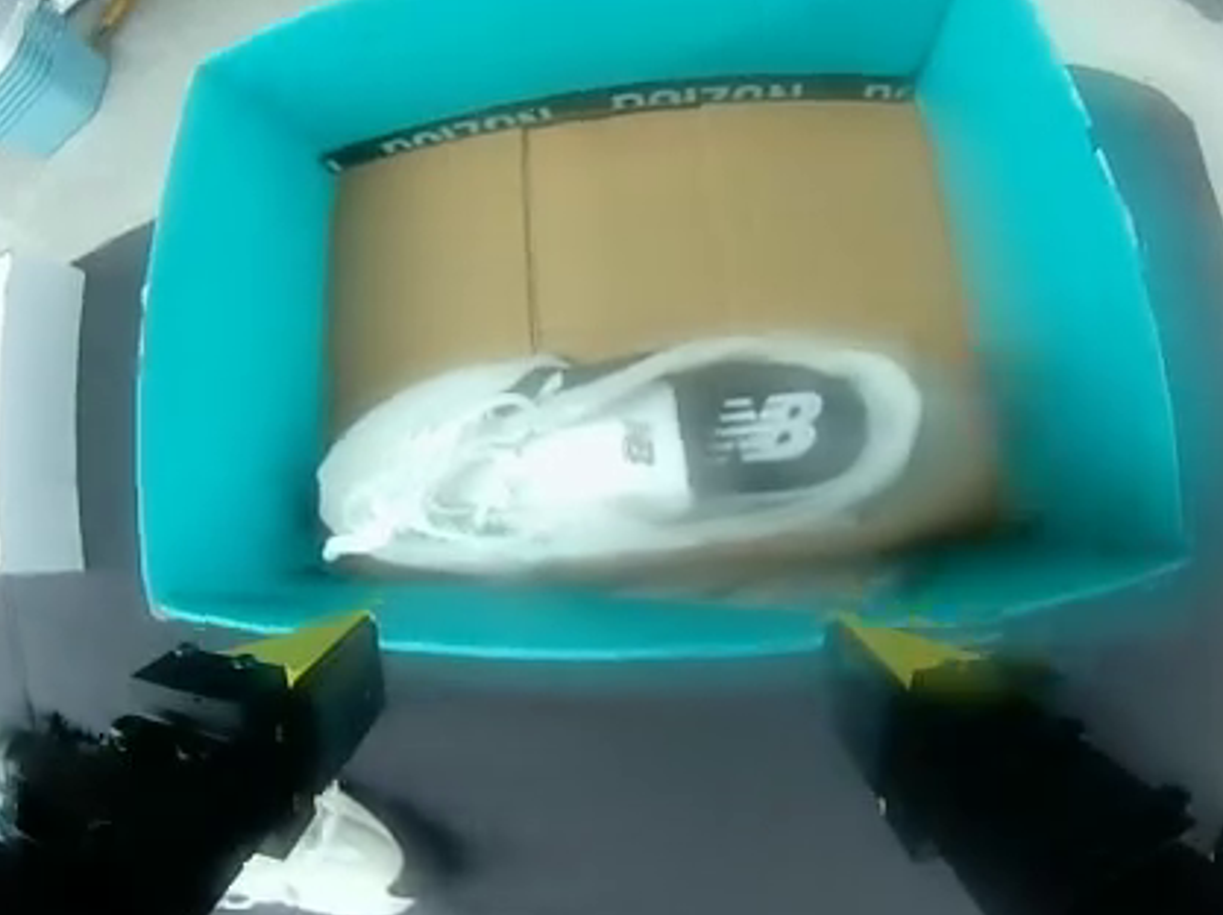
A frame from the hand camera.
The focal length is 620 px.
Test: the shoe at <500, 467> width greater than 10cm?
[A] Yes
[B] No
B
Please estimate how far the shoe at <500, 467> lies from the teal shoebox at <910, 4>.
[A] 30.2cm
[B] 62.5cm
A
